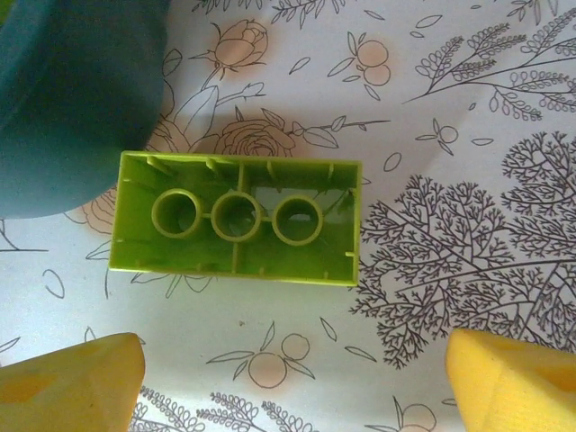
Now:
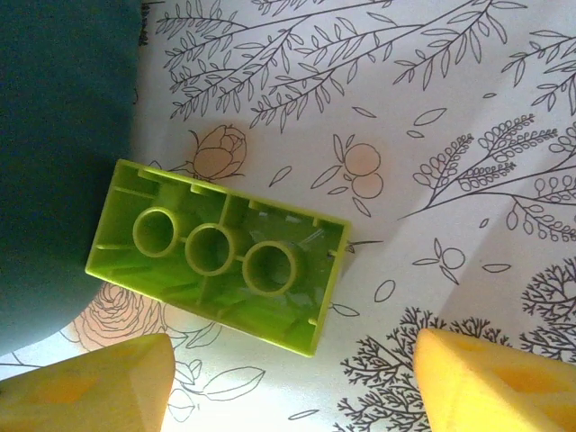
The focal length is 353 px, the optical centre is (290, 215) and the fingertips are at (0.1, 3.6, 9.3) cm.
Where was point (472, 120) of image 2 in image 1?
[463, 25]
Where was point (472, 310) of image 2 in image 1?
[464, 176]
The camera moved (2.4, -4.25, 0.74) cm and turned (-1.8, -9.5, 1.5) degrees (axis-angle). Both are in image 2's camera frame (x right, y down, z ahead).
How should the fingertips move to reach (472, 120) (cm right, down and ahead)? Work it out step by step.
Match in image 1: (463, 25)
Lens distortion: small
Corrected for the turn = (463, 25) rotated by (1.8, 9.5, -1.5) degrees = (541, -16)
Parallax in y = -16 - 120 = -136 px
Pixels from centre = -16 - 215 = -231 px
Depth = (focal length × move down - pixels from centre × move ahead) / parallax = (353 × (-4.25) - (-231) × 0.74) / (-136) = (-1500.25 - (-170.94)) / (-136) = -1329.31 / (-136) = 9.8 cm
Right of the camera = (x - centre x) × depth / focal length = (472 - 290) × 9.8 / 353 = 5.1 cm
Down from the camera = (y - centre y) × depth / focal length = (120 - 215) × 9.8 / 353 = -2.6 cm
From the fingertips = (right, down, depth) - fingertips = (5.1, -2.6, 9.8) - (0.1, 3.6, 9.3) = (5.0, -6.2, 0.5) cm
Between the fingers? no
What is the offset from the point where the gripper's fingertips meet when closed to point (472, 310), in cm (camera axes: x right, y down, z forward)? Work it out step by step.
Match in image 1: (464, 176)
Lens distortion: small
Corrected for the turn = (464, 176) rotated by (1.8, 9.5, -1.5) degrees = (544, 154)
Parallax in y = 154 - 310 = -156 px
Pixels from centre = 154 - 215 = -61 px
Depth = (focal length × move down - pixels from centre × move ahead) / parallax = (353 × (-4.25) - (-61) × 0.74) / (-156) = (-1500.25 - (-45.14)) / (-156) = -1455.11 / (-156) = 9.3 cm
Right of the camera = (x - centre x) × depth / focal length = (472 - 290) × 9.3 / 353 = 4.8 cm
Down from the camera = (y - centre y) × depth / focal length = (310 - 215) × 9.3 / 353 = 2.5 cm
From the fingertips = (right, down, depth) - fingertips = (4.8, 2.5, 9.3) - (0.1, 3.6, 9.3) = (4.7, -1.1, 0.0) cm
Between the fingers? maybe
